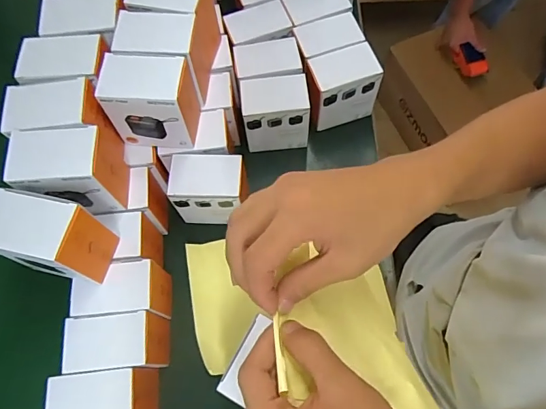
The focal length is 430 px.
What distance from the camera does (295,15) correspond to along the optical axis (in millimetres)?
676

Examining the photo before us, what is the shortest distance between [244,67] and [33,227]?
14.37 inches

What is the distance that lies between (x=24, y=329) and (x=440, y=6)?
5.751ft

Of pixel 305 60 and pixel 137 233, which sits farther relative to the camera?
pixel 305 60

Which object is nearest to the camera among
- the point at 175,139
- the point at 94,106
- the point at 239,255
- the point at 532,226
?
the point at 239,255

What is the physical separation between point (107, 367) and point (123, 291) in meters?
0.088

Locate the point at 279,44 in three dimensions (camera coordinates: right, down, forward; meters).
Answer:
(0.010, -0.245, 0.655)

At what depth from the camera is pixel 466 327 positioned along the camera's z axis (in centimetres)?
36.5

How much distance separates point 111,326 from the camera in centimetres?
51.2

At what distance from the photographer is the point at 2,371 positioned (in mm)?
795

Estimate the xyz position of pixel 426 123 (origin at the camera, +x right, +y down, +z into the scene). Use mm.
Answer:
(534, -283, 1490)

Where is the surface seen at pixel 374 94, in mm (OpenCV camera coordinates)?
(159, -174, 674)

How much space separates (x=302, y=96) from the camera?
0.618 metres

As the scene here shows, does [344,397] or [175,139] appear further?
[175,139]

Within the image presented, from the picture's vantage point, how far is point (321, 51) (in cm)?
65.0

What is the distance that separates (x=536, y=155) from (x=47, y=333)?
2.946 ft

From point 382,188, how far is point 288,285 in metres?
0.087

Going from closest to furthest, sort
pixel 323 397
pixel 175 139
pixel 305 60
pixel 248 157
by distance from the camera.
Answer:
pixel 323 397, pixel 175 139, pixel 305 60, pixel 248 157

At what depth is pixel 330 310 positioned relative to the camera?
31.0 cm

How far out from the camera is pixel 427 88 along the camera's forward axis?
1.580 m

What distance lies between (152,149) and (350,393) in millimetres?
446

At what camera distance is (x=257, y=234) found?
10.35 inches
